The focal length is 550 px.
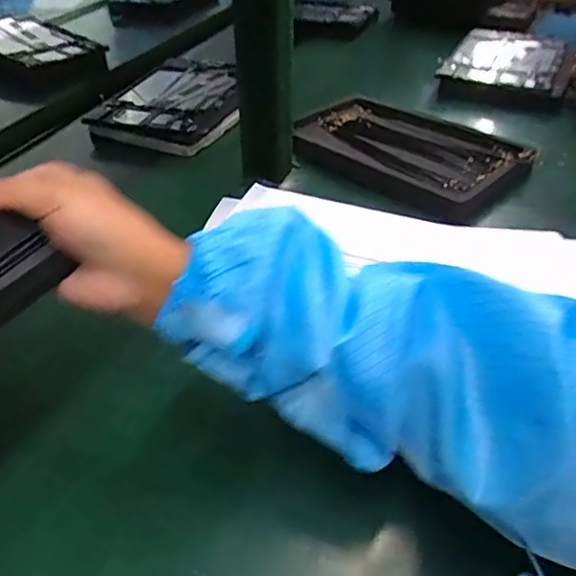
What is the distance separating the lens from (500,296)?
0.880 ft

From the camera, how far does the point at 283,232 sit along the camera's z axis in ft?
0.923

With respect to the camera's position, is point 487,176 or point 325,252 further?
point 487,176

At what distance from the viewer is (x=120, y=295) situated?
0.283 m

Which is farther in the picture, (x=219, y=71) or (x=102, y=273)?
(x=219, y=71)

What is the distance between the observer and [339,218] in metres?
0.547

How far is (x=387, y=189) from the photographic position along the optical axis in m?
0.549

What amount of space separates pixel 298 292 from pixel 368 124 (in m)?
0.442

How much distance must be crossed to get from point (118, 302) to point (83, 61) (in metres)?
0.722

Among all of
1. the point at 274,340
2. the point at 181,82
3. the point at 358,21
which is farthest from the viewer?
the point at 358,21

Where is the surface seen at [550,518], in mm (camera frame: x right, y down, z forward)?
(112, 99, 236)

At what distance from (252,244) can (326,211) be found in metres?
0.284

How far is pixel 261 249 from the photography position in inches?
10.73

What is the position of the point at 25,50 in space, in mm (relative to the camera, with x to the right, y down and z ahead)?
(-400, -362, 840)

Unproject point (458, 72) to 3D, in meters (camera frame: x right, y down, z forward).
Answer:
(0.238, -0.300, 0.767)

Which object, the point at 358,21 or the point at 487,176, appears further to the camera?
the point at 358,21

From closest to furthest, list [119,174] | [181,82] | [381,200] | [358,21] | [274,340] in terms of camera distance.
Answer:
[274,340]
[381,200]
[119,174]
[181,82]
[358,21]

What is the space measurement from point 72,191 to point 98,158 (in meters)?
0.454

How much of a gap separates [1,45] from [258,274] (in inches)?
31.75

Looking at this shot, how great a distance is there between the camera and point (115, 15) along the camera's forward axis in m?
1.147

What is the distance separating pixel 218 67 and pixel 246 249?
0.597 meters

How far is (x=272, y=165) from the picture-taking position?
577mm

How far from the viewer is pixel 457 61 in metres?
0.791
